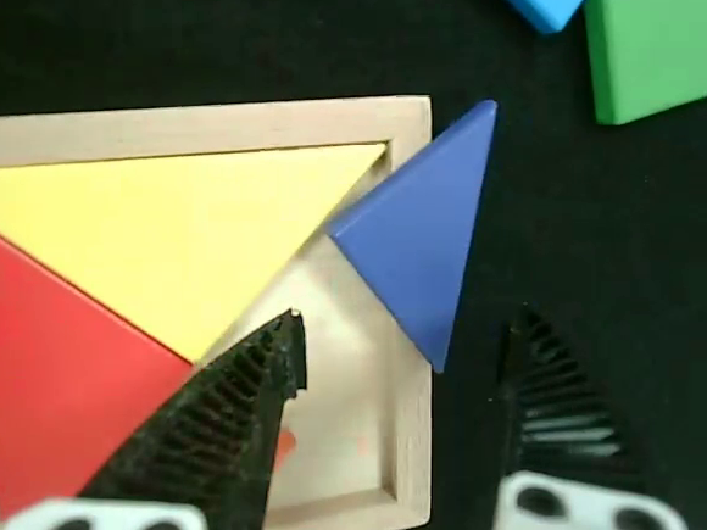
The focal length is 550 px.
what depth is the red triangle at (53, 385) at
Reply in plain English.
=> The red triangle at (53, 385) is at a depth of 139mm.
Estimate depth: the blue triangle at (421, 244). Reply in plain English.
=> The camera is separated from the blue triangle at (421, 244) by 147mm.
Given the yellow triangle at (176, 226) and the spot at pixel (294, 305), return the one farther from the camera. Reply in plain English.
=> Of the yellow triangle at (176, 226) and the spot at pixel (294, 305), the one sitting further away is the spot at pixel (294, 305).
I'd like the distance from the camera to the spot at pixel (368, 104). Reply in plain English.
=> Measured from the camera, the spot at pixel (368, 104) is 139mm away.
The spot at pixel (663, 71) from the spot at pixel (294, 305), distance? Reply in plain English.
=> As the crow flies, the spot at pixel (663, 71) to the spot at pixel (294, 305) is 120mm.
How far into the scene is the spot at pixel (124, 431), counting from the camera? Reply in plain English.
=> The spot at pixel (124, 431) has a depth from the camera of 147mm.
